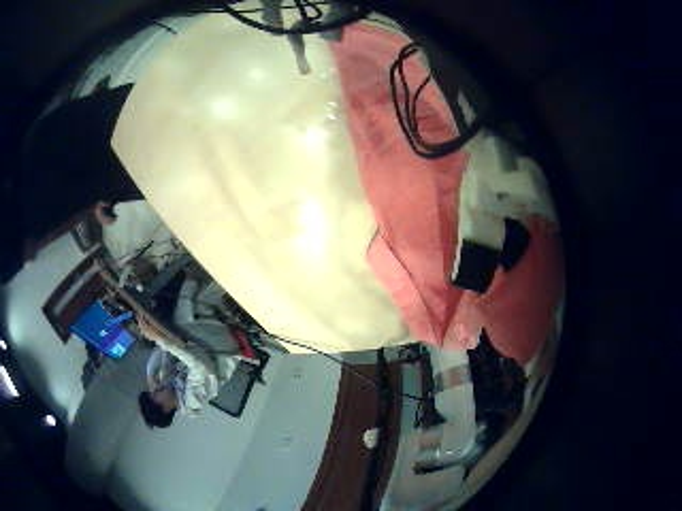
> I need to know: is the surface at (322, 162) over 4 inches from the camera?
Yes.
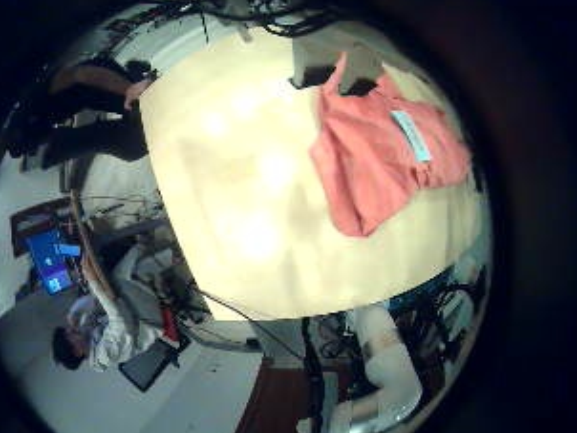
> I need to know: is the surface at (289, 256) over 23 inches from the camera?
No.
